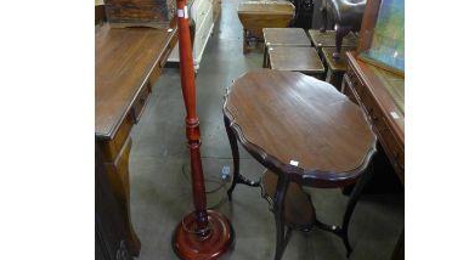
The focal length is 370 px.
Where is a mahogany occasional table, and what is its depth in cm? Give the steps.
Position in the image: (295, 137)
Endpoints: (254, 72), (346, 244)
Apparent size = √((346 - 254)² + (244 - 72)²) = 195 px
True size ≈ 71.0 cm
Depth = focal length × true size / apparent size = 370 × 71.0 / 195 = 134.7 cm
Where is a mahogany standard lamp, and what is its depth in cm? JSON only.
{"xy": [198, 222], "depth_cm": 165.3}
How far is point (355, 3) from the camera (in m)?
2.235
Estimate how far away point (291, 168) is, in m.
1.206
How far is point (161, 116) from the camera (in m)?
2.567
